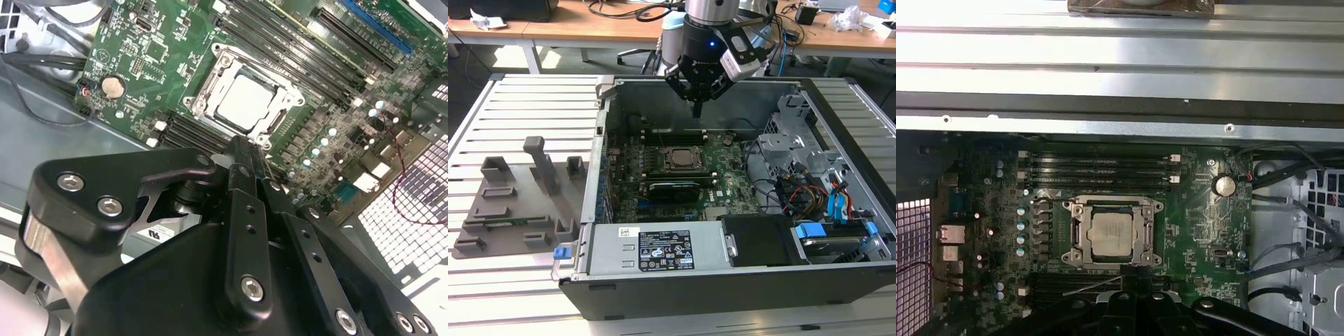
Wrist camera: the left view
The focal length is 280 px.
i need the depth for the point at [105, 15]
Approximately 0.232 metres
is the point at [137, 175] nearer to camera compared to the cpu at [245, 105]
Yes
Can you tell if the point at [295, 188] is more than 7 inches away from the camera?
Yes
